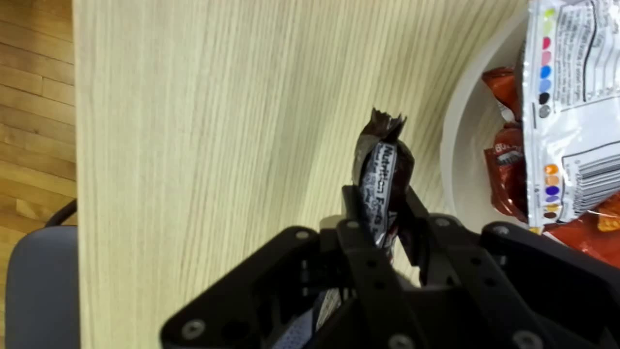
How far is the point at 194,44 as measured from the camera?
26.8 cm

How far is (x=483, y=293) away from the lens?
0.284 ft

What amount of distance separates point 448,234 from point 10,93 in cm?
123.9

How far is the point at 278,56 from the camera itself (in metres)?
0.27

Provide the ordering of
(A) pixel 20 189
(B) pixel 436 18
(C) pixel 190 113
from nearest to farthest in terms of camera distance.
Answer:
(B) pixel 436 18 < (C) pixel 190 113 < (A) pixel 20 189

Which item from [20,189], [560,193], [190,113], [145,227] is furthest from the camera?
[20,189]

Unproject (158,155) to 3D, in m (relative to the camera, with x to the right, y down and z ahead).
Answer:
(-0.130, -0.016, 0.300)

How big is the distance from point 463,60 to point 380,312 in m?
0.23

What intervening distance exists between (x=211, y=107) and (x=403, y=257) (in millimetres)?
206

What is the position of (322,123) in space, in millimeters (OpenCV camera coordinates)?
(8, -40, 278)

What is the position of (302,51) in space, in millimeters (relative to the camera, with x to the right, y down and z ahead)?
(-8, -91, 263)

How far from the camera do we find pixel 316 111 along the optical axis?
27.6 cm

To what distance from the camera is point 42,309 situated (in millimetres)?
687

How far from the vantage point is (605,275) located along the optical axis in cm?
9.9

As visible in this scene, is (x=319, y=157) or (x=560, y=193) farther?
(x=319, y=157)

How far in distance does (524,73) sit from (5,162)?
1321 mm

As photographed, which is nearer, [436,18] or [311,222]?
[436,18]

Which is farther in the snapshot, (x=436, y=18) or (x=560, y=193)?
(x=436, y=18)

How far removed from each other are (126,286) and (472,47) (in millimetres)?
365

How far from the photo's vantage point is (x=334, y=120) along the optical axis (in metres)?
0.28

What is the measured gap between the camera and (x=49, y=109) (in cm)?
97.8

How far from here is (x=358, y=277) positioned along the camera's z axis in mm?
93

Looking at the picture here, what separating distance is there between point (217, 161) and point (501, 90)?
0.22 m
